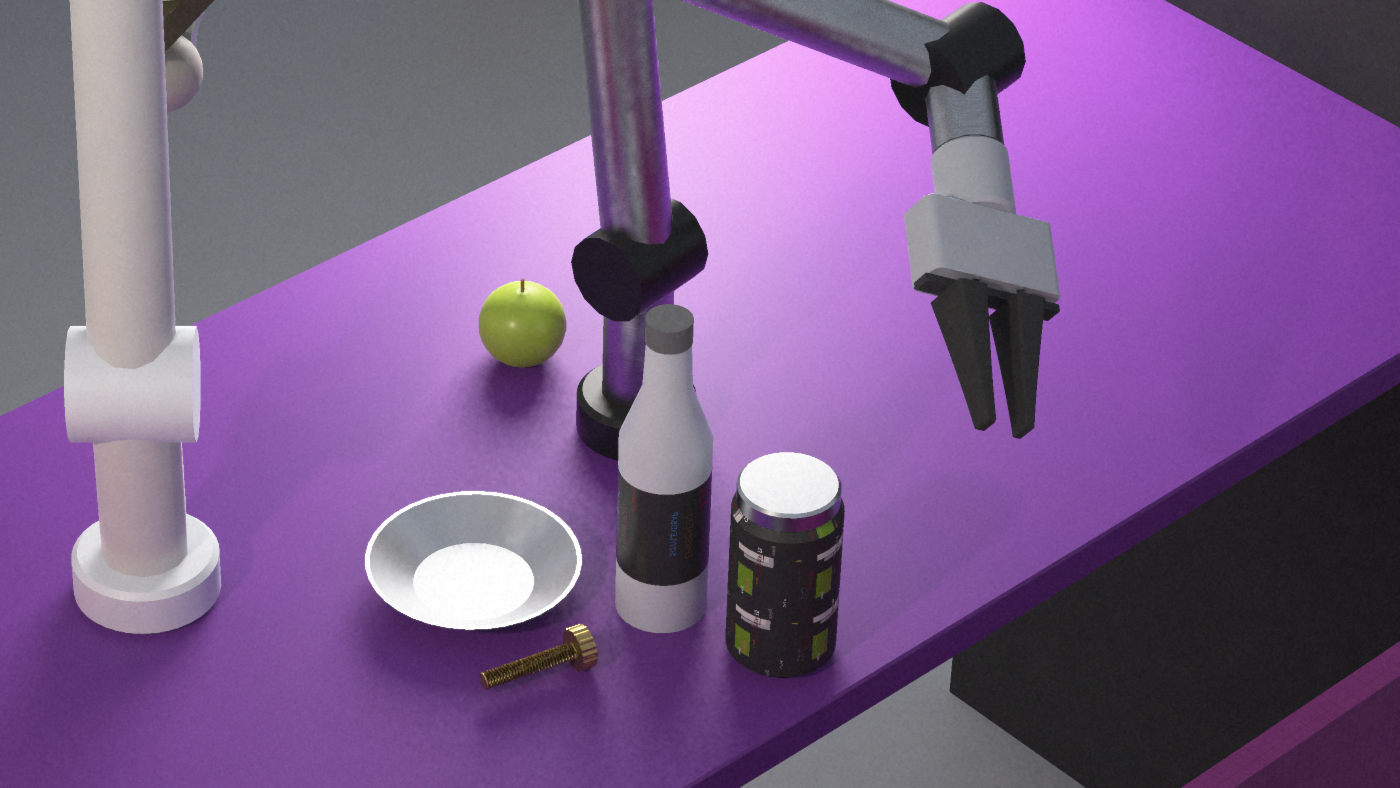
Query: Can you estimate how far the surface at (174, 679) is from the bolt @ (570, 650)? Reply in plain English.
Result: Roughly 25 centimeters in a straight line.
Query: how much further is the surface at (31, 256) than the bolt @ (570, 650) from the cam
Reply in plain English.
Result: 183 centimeters.
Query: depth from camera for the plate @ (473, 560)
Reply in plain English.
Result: I'd say 264 centimeters.
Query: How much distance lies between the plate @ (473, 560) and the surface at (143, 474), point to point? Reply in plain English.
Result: Around 24 centimeters, point to point.
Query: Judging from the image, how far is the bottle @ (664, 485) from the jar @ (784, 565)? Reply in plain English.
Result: approx 9 centimeters
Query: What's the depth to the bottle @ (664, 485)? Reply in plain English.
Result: Somewhere near 252 centimeters.
